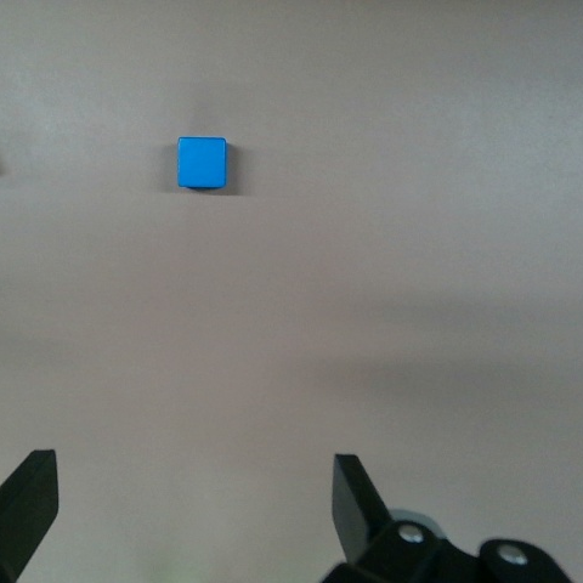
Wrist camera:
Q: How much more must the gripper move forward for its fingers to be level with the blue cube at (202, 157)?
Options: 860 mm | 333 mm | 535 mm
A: 333 mm
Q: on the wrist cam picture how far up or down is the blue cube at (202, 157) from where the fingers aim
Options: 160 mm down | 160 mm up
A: 160 mm up
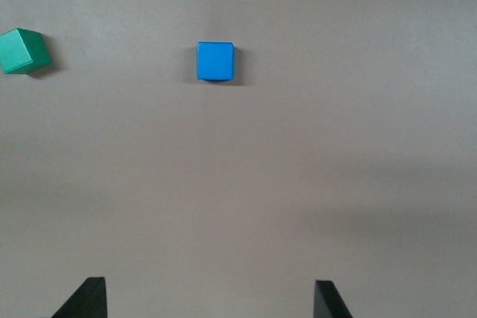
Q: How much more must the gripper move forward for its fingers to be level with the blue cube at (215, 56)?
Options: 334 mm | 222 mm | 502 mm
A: 334 mm
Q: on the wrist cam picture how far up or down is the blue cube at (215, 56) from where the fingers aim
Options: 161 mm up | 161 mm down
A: 161 mm up
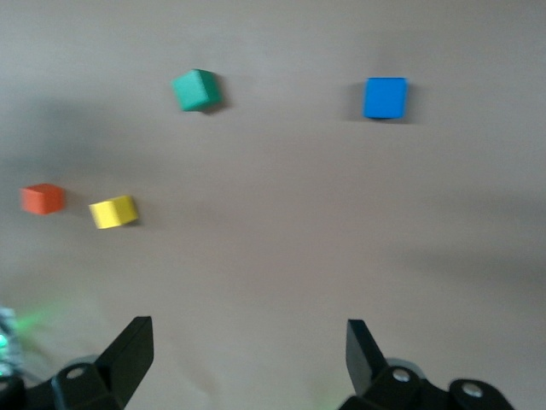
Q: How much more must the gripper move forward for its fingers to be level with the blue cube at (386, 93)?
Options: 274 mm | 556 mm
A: 274 mm
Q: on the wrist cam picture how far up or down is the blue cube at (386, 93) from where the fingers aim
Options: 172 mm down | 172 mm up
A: 172 mm up
